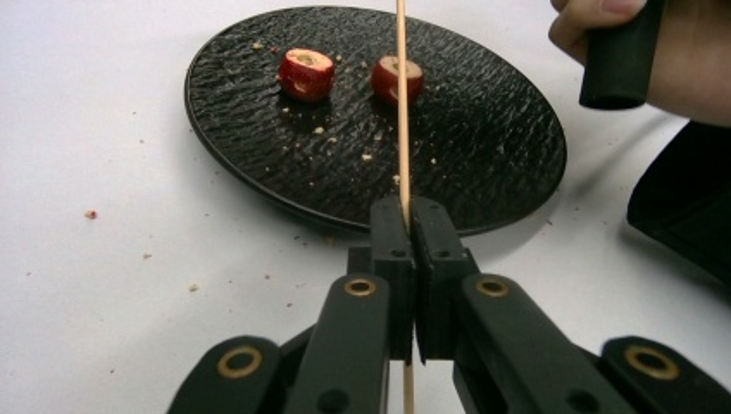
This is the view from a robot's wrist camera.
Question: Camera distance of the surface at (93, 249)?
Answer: 14.2 cm

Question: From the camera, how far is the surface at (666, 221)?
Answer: 17.4 cm

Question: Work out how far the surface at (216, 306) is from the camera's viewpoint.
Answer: 13.6 cm

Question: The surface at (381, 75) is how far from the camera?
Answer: 21.3 cm

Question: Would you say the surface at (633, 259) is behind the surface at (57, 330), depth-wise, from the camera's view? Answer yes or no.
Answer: yes

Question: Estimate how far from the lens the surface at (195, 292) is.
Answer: 13.8 cm

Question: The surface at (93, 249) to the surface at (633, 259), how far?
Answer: 24.4 cm

